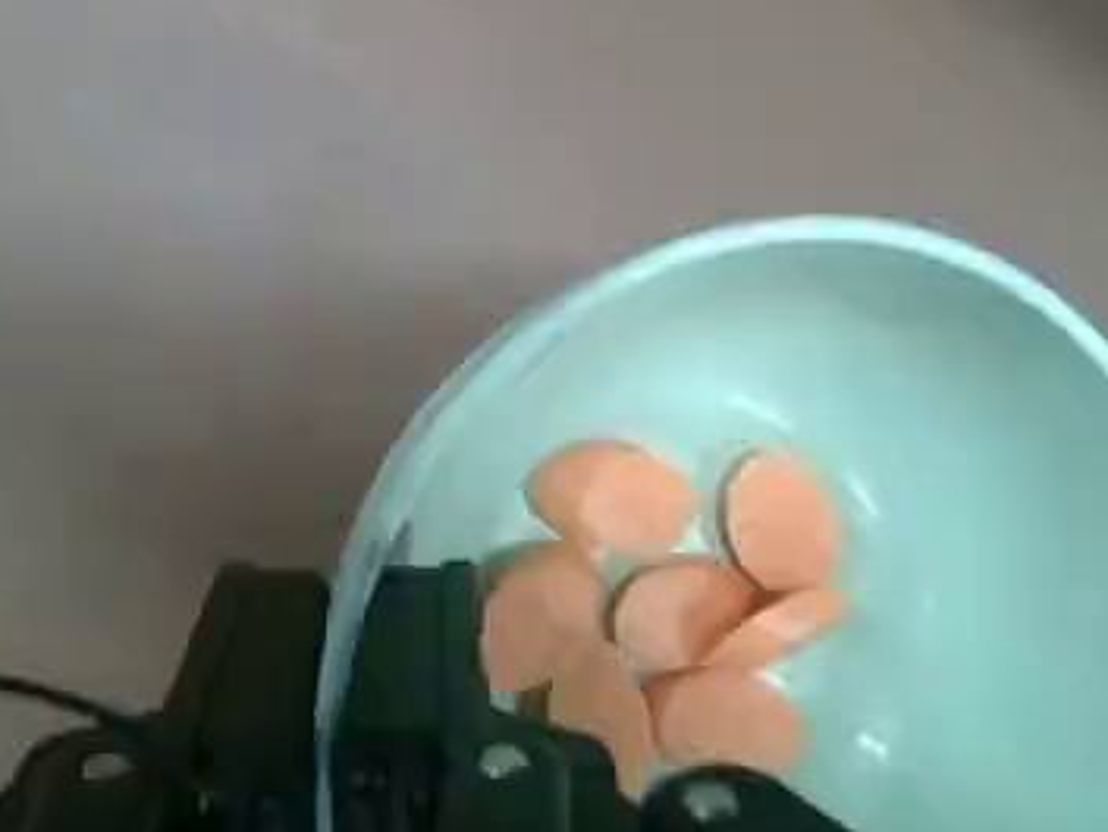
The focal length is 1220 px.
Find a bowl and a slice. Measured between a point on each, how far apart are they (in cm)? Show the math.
Bowl: pixel (1012, 707), depth ≈ 17.3 cm
Slice: pixel (676, 613), depth ≈ 18.3 cm
Gap in the image plane ≈ 4.7 cm
Depth gap = 18.3 - 17.3 = 1.0 cm
Straight-line distance = √(gap in the image plane² + depth gap²) = √(4.7² + 1.0²) = 4.8 cm
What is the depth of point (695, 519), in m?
0.186
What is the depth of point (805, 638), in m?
0.184
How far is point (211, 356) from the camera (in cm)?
24.4
